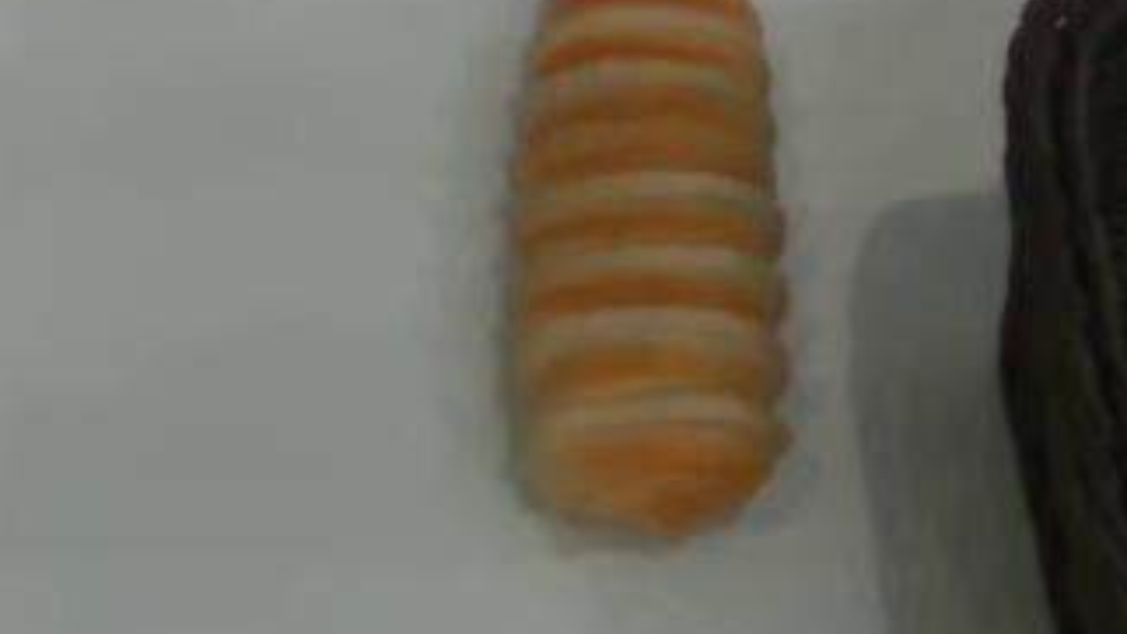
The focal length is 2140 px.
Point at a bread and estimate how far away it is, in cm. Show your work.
Pixel: (649, 222)
Edge pixels: (512, 248), (778, 248)
Apparent size = 778 - 512 = 266 px
Physical size ~ 6.2 cm
Depth = focal length * physical size / apparent size = 2140 * 6.2 / 266 = 49.9 cm
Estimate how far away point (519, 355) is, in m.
0.50
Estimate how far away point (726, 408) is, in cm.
47.7
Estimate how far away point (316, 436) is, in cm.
51.0
